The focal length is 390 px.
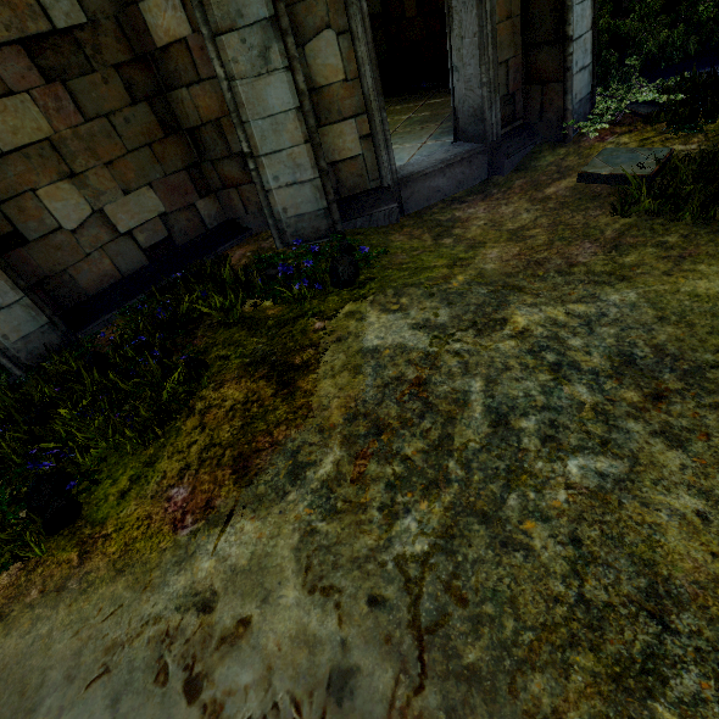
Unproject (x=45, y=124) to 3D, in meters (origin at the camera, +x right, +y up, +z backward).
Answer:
(-3.70, 2.76, -4.60)

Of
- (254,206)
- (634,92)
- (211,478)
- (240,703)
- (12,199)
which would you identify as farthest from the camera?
(634,92)

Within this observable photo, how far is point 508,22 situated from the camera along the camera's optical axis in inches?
220

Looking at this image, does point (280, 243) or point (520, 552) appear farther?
point (280, 243)

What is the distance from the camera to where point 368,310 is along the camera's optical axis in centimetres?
400

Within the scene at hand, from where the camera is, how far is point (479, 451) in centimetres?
254

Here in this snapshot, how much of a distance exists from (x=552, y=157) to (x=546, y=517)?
19.3 feet

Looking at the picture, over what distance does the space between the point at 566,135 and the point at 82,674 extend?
8018 mm

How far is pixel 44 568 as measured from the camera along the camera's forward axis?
2.66 m

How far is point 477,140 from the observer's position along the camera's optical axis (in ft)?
20.8

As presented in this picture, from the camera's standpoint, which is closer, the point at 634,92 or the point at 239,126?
the point at 239,126

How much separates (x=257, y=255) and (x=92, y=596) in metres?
4.37

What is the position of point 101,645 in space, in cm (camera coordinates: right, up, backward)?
(-148, -164, -221)

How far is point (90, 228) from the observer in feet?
16.9

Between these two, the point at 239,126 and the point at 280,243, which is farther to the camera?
the point at 280,243

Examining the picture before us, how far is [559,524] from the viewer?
2116 mm

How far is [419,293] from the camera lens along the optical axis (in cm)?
403

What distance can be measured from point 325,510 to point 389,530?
0.44 m

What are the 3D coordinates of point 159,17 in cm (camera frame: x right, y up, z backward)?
(-245, 417, -479)

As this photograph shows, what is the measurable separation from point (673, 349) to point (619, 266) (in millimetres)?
1297

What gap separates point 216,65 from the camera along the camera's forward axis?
439cm

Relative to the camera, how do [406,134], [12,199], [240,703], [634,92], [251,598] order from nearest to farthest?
1. [240,703]
2. [251,598]
3. [12,199]
4. [634,92]
5. [406,134]

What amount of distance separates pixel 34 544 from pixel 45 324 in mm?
3112
